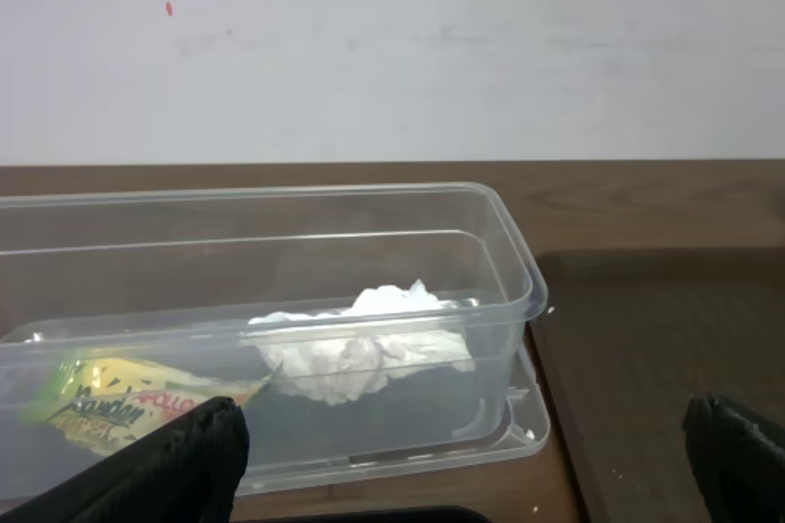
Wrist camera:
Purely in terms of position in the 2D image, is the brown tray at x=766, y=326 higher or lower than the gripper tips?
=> higher
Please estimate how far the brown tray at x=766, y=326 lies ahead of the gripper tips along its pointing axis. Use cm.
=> 24.0
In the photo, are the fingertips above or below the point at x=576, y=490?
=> above
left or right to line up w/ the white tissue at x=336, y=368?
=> left
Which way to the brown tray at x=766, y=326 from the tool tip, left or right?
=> right
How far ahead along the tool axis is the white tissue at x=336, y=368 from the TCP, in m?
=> 0.110
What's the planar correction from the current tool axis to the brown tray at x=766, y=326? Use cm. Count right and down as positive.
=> 22.6, 15.0
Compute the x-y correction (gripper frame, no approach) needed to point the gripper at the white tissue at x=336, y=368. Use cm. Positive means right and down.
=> -5.7, 8.0
